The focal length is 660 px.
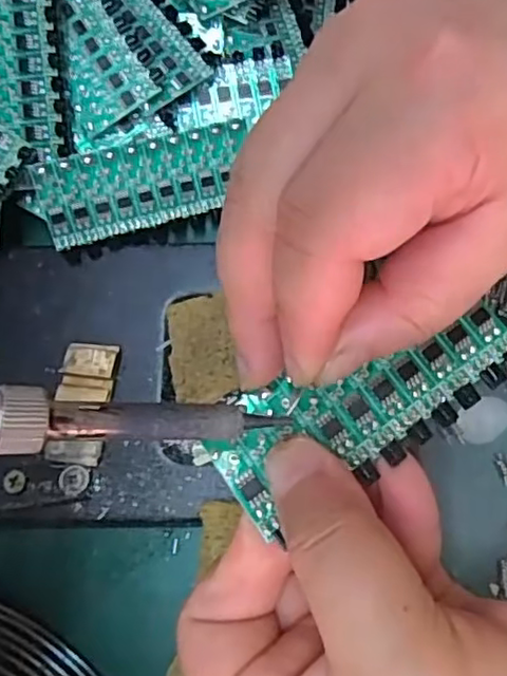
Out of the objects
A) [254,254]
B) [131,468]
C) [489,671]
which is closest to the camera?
[489,671]

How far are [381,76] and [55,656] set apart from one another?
0.650ft

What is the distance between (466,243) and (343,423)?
5.3cm

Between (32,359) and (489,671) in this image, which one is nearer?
(489,671)

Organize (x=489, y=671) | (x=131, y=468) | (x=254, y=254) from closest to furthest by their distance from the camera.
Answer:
(x=489, y=671)
(x=254, y=254)
(x=131, y=468)

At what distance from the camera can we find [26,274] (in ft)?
0.818

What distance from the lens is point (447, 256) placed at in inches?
5.42

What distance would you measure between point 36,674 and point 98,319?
112mm

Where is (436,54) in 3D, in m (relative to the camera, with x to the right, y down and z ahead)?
(0.034, -0.052, 0.115)

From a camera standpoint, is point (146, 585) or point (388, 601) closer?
point (388, 601)

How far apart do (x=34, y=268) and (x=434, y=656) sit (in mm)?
192

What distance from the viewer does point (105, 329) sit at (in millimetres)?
243

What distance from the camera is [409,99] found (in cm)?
11.6

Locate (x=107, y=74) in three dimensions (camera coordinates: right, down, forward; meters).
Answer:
(-0.052, -0.096, 0.238)

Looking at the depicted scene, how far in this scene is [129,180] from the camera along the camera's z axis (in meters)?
0.243

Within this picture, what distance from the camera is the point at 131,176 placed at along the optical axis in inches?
9.54

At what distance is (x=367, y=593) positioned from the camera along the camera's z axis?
0.412 feet

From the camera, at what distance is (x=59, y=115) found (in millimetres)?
236

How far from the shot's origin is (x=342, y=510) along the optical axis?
0.137 m

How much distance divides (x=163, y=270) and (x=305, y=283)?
0.409 ft

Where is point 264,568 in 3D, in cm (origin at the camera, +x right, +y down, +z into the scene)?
(0.3, 5.2, 15.4)

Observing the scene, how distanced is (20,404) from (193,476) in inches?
4.22
